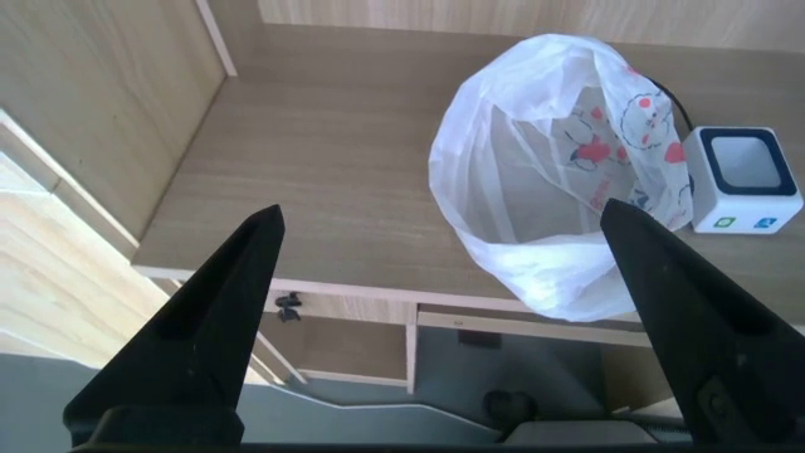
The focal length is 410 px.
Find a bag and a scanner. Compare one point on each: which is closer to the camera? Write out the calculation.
Bag: pixel (552, 164), depth ~ 52.5 cm
Scanner: pixel (745, 180), depth ~ 44.5 cm
Depths: 44.5 < 52.5
Closer to the camera: scanner
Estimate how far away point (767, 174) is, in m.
0.448
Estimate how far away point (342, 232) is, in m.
0.467
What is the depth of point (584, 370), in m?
1.081
